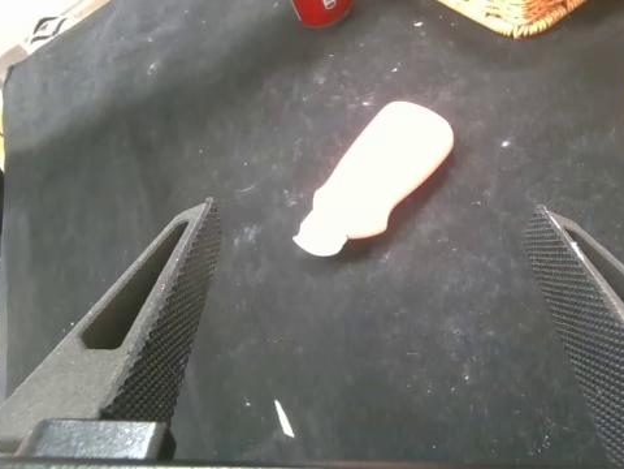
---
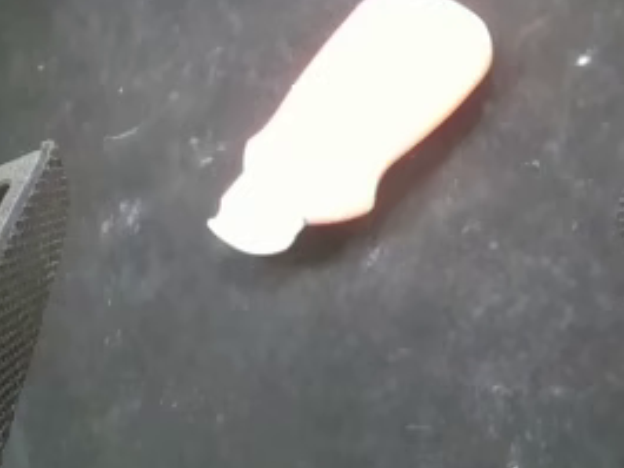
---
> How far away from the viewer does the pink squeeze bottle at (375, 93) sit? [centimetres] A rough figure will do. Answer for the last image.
Around 27 centimeters
